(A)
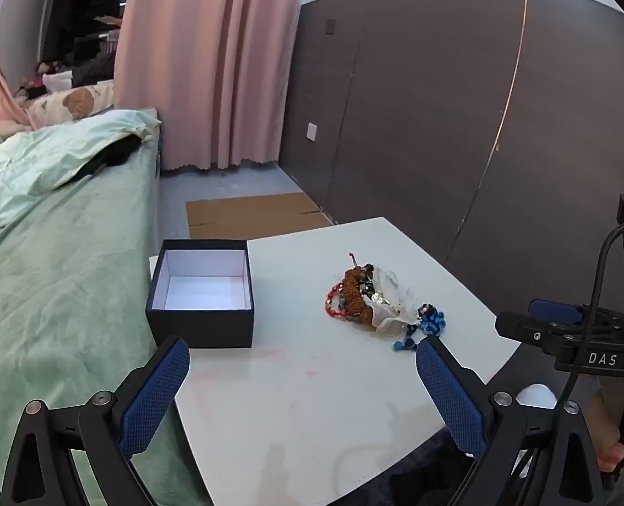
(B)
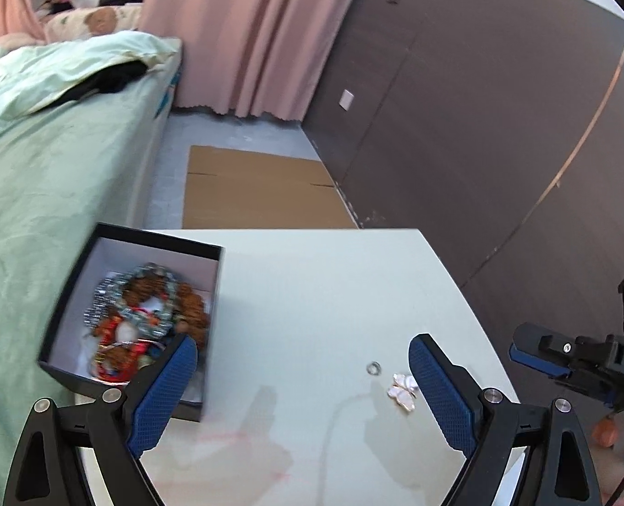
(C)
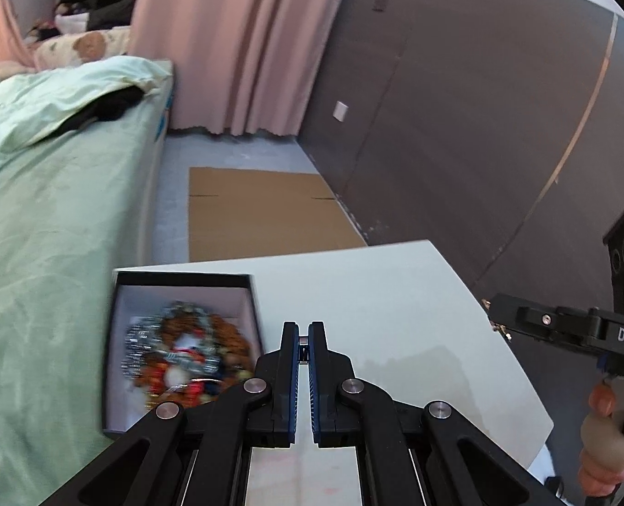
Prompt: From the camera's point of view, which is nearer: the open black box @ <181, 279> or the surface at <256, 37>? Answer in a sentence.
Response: The open black box @ <181, 279> is closest.

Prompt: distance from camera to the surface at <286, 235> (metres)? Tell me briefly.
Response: 1.029 meters, roughly.

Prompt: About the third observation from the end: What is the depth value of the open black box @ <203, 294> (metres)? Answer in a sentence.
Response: I'd estimate 0.320 meters.

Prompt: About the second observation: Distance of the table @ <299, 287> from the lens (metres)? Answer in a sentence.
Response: It's roughly 0.271 meters from the lens.

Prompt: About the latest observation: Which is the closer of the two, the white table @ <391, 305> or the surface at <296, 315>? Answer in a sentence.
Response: The surface at <296, 315> is closer.

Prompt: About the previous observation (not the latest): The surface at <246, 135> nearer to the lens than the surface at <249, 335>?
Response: no

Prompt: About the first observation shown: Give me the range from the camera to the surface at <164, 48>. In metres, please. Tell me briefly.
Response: Close to 1.058 meters.

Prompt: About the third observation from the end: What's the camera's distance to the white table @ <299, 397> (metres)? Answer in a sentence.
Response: Its depth is about 0.243 meters.

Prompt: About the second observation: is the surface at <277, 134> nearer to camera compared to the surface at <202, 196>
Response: no

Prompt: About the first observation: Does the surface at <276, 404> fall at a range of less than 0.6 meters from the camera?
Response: yes

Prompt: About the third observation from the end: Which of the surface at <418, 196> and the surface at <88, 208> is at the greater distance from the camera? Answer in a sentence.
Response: The surface at <418, 196> is farther.

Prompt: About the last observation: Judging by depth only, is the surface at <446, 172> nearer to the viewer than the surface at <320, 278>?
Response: no

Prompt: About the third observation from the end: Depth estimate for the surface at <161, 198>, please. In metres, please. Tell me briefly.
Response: Maybe 1.343 meters.

